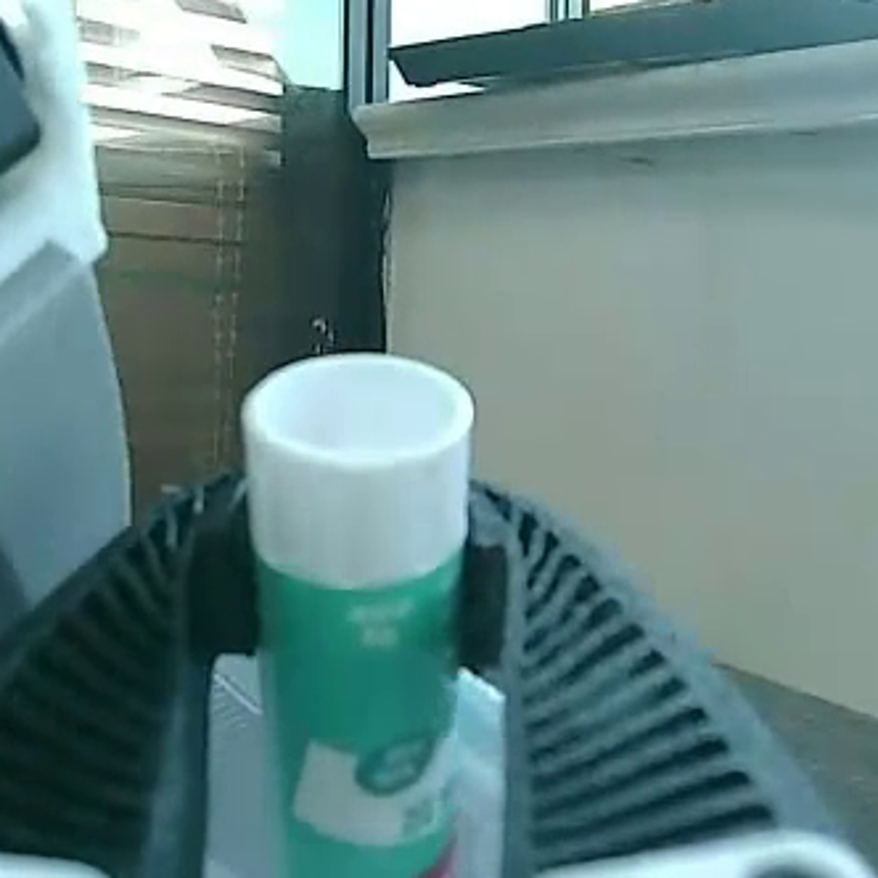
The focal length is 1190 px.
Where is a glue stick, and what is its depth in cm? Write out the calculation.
Location: (331, 509)
Edge pixels: (263, 630), (456, 630)
Apparent size = 456 - 263 = 193 px
Actual size ~ 1.8 cm
Depth = focal length * actual size / apparent size = 1190 * 1.8 / 193 = 11.1 cm
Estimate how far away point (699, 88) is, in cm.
46.2
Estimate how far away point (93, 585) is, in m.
0.103
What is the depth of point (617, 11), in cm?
47.9
